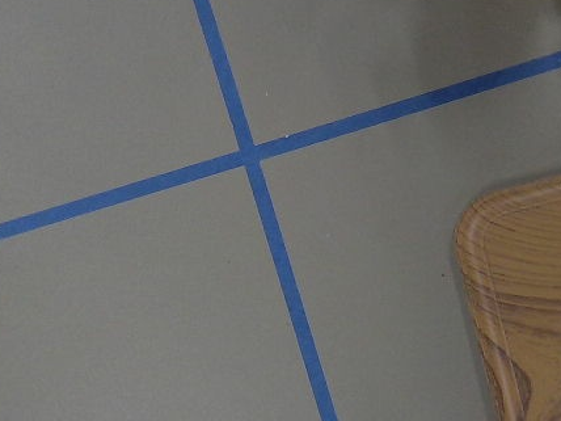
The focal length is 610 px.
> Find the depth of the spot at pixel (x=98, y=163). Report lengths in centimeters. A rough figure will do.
I'd estimate 40 cm.
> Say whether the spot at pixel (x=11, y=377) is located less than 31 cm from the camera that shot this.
No.
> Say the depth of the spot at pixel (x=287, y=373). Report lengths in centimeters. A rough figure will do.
Around 40 cm.
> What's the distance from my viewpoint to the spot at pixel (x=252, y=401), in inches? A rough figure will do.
It's 16 in away.
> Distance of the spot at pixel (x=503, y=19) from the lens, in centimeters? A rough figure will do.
Roughly 38 cm from the viewpoint.
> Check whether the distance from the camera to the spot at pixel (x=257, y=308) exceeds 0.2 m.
Yes.
